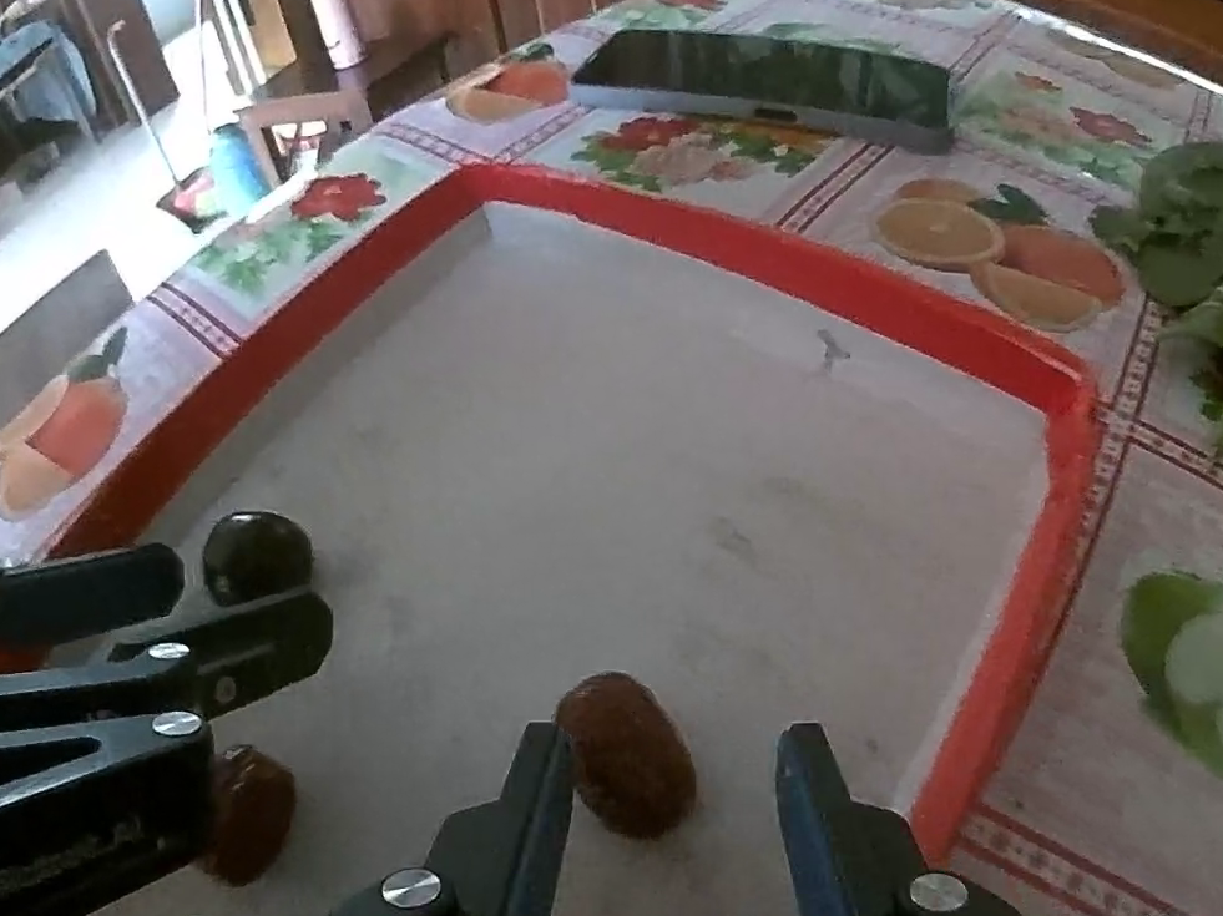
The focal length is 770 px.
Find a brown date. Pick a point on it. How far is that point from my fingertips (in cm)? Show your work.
Where the fingertips would meet: pixel (671, 759), depth ≈ 12.9 cm
Brown date: pixel (626, 752), depth ≈ 13.2 cm
Ahead = object depth - fingertip depth = 13.2 - 12.9 = 0.3 cm
Right of the fingertips ≈ -0.8 cm
Down from the fingertips ≈ -0.1 cm
Total distance = √(ahead² + right² + down²) = √(0.3² + (-0.8)² + (-0.1)²) = 0.9 cm
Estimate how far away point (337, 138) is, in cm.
111.1
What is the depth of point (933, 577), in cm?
16.3
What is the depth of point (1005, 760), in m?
0.14
